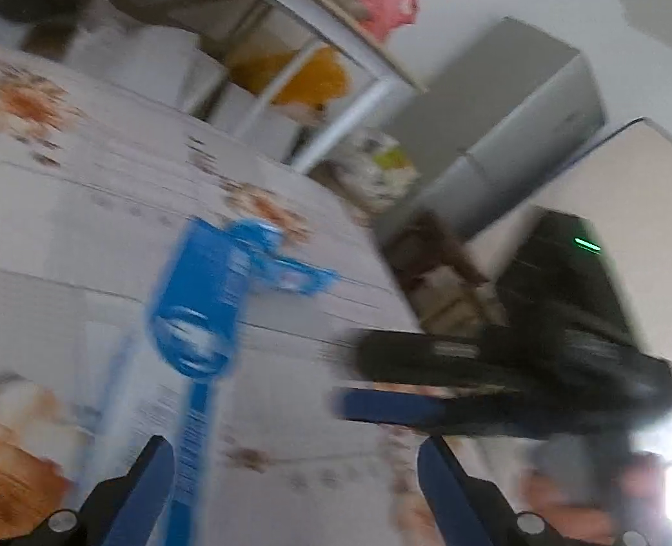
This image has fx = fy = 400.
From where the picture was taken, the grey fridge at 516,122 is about 172.0 centimeters away.
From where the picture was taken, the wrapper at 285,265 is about 29.3 centimeters away.
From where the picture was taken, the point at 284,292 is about 31.8 centimeters away.
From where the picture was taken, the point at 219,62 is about 125.6 centimeters away.
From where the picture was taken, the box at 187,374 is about 14.6 centimeters away.
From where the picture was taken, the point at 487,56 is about 188.3 centimeters away.
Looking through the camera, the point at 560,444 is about 14.4 centimeters away.
